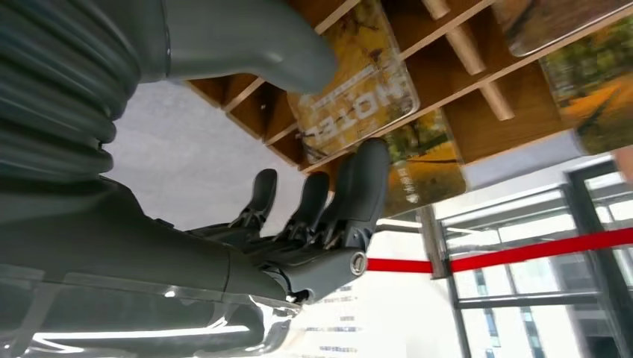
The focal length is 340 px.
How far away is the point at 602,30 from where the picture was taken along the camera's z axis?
0.11 metres

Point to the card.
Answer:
(357, 83)

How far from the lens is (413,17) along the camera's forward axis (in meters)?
0.12
